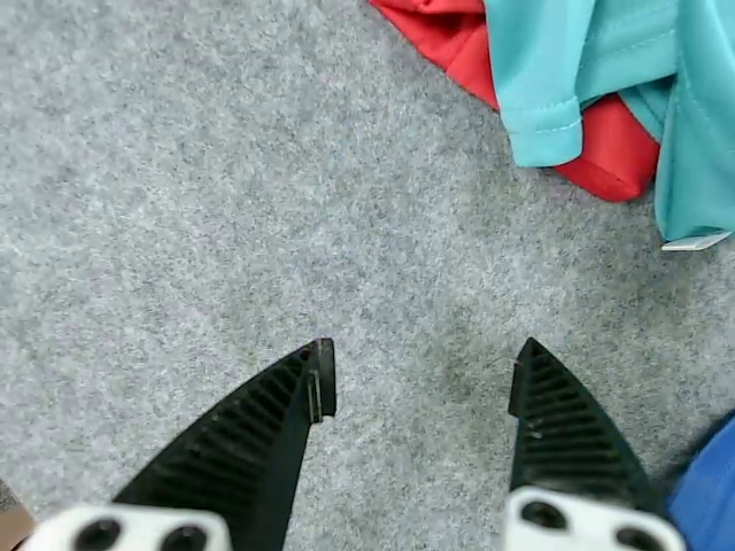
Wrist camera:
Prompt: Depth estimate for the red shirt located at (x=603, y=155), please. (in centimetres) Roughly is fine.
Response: 16 centimetres

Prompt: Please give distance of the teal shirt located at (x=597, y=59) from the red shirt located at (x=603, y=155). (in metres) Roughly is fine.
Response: 0.03 metres

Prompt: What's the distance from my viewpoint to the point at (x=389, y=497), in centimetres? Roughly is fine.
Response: 20 centimetres

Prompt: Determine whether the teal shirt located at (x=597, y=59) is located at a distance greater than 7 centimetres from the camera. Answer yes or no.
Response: yes

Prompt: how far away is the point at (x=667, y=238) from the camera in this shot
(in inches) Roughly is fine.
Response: 7 inches

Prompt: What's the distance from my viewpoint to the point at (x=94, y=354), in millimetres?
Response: 195 millimetres

